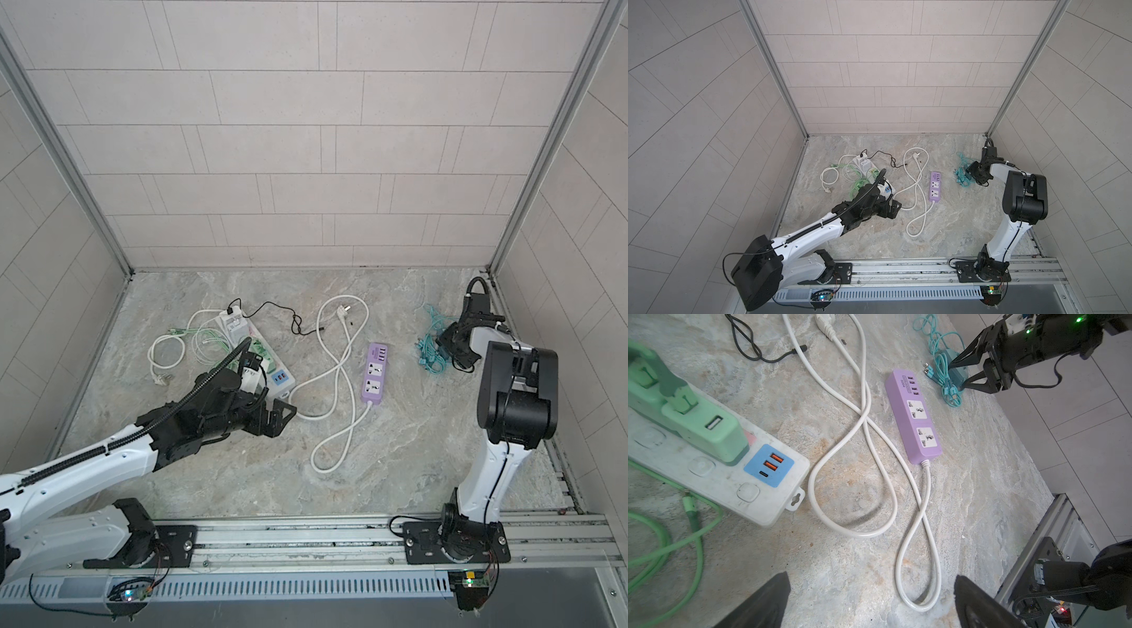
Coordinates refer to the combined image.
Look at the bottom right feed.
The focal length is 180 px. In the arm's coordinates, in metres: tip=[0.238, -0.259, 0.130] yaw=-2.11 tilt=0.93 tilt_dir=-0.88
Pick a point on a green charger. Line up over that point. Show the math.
Green charger: at (710, 433)
Where the gripper would land: (823, 570)
Error right in the picture ≈ -0.105 m
Error up in the picture ≈ 0.090 m
Picture right, in the arm's axes = (cos(yaw), sin(yaw)) = (cos(-2.11), sin(-2.11)) = (-0.513, -0.858)
Picture up, in the arm's axes = (-sin(yaw), cos(yaw)) = (0.858, -0.513)
Move = error right × picture right + error up × picture up = -0.105 × (-0.513, -0.858) + 0.090 × (0.858, -0.513) = (0.131, 0.044) m
Target = tip + move = (0.238, -0.259) + (0.131, 0.044) = (0.369, -0.215) m
Length of the move = √(0.131² + 0.044²) = 0.138 m
Lined up before moving (within 0.02 m)? 0.138 ≥ 0.02, so no
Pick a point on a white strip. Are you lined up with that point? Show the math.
White strip: at (717, 487)
Where the gripper would land: (823, 570)
Error right in the picture ≈ -0.105 m
Error up in the picture ≈ 0.066 m
Picture right, in the arm's axes = (cos(yaw), sin(yaw)) = (cos(-2.11), sin(-2.11)) = (-0.513, -0.858)
Picture up, in the arm's axes = (-sin(yaw), cos(yaw)) = (0.858, -0.513)
Move = error right × picture right + error up × picture up = -0.105 × (-0.513, -0.858) + 0.066 × (0.858, -0.513) = (0.110, 0.056) m
Target = tip + move = (0.238, -0.259) + (0.110, 0.056) = (0.348, -0.203) m
Length of the move = √(0.110² + 0.056²) = 0.123 m
Lined up (within 0.02 m)? 0.123 ≥ 0.02, so no
